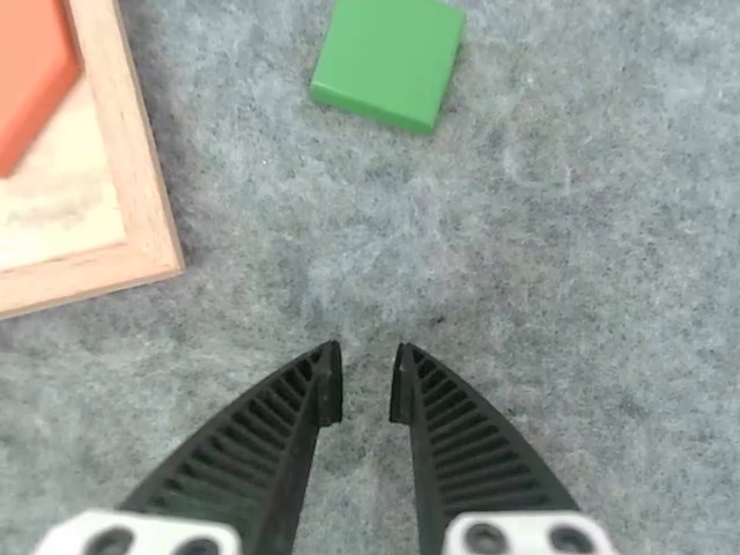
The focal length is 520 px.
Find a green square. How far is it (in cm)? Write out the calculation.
Position in the image: (390, 57)
Edge pixels: (326, 36), (450, 74)
Size in pixels = √((450 - 326)² + (74 - 36)²) = 130 px
Real size ≈ 3.5 cm
Depth = focal length · real size / size in pixels = 520 · 3.5 / 130 = 14.0 cm
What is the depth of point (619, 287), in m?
0.16
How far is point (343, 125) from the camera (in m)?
0.15
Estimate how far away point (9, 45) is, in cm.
12.7
